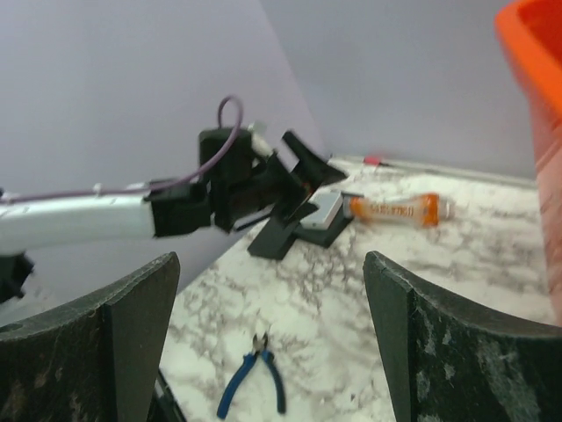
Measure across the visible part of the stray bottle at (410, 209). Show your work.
Actual size ≈ 21.9 cm
Opposite edges: (343, 209), (453, 209)
Apparent size = 453 - 343 = 110 px
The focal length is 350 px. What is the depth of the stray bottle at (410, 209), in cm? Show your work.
Distance from the camera = focal length * actual size / apparent size = 350 * 21.9 / 110 = 69.7 cm
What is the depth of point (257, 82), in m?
0.912
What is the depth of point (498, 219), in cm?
61.5
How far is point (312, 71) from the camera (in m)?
0.914
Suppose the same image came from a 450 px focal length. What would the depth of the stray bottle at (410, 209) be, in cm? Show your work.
Distance from the camera = focal length * actual size / apparent size = 450 * 21.9 / 110 = 89.6 cm
